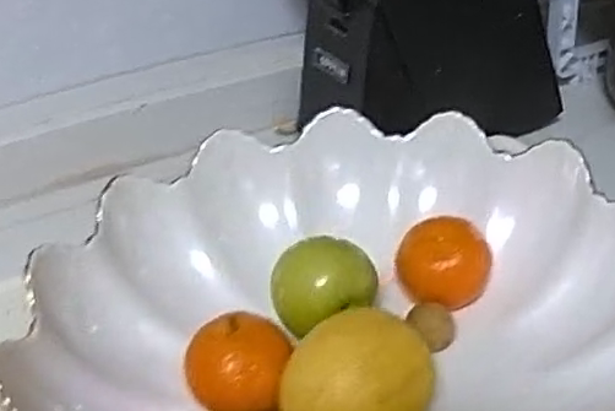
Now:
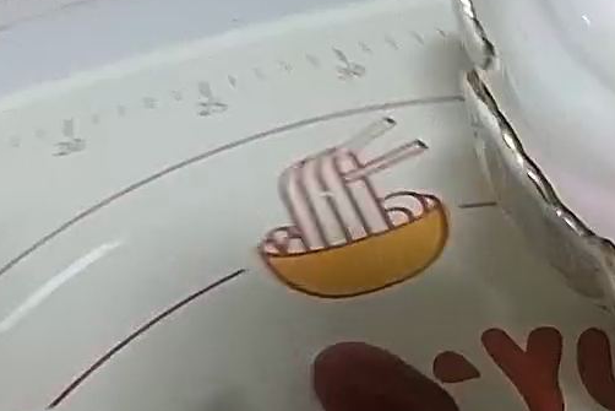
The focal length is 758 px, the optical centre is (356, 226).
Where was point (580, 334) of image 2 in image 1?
out of view
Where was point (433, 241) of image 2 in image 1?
out of view
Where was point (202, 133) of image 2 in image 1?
out of view
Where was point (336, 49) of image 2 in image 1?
hidden
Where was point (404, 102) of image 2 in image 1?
hidden
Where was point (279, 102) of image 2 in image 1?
out of view
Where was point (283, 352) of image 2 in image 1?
out of view
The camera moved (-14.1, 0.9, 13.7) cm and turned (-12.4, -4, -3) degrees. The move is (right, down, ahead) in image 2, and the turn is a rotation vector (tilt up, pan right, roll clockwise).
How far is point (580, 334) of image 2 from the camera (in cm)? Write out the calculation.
Match in image 1: out of view, so can't triangulate
Estimated depth: about 18.1 cm
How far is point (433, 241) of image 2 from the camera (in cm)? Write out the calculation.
Match in image 1: out of view, so can't triangulate
Estimated depth: about 20.4 cm
